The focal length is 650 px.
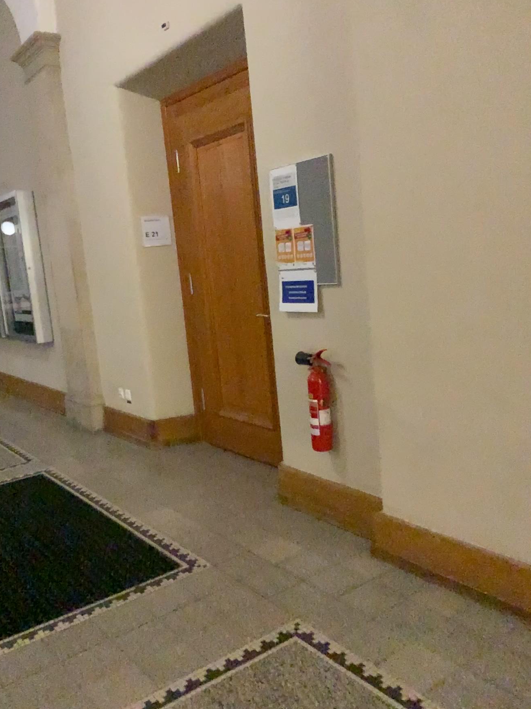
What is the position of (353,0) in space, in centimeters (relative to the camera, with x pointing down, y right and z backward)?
(-144, 36, -262)

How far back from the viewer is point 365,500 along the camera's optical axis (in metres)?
3.14

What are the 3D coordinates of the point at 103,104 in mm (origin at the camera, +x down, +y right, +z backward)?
(-1830, -1188, -4694)

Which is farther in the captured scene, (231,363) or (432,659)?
(231,363)

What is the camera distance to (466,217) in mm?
2328

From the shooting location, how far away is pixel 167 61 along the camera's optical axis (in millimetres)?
4051

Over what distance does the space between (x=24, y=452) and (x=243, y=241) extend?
2394 mm

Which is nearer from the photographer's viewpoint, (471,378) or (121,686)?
(121,686)

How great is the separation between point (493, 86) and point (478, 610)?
1.88 metres

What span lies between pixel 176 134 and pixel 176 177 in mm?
303

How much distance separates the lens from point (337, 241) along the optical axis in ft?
10.1

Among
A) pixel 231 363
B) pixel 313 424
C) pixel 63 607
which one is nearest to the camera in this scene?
pixel 63 607

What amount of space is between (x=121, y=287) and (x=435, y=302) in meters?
3.00

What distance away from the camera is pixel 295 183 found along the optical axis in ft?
10.5

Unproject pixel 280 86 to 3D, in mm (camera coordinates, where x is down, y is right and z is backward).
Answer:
(-1325, 72, -3180)

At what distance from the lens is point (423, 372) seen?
2623 millimetres

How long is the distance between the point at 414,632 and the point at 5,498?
109 inches

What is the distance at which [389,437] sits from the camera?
110 inches

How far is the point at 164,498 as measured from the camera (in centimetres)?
390

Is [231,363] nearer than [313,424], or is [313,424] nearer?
[313,424]

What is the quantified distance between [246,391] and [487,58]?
8.93 ft

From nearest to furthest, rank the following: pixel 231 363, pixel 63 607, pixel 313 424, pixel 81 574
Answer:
1. pixel 63 607
2. pixel 81 574
3. pixel 313 424
4. pixel 231 363

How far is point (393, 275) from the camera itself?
8.69 feet
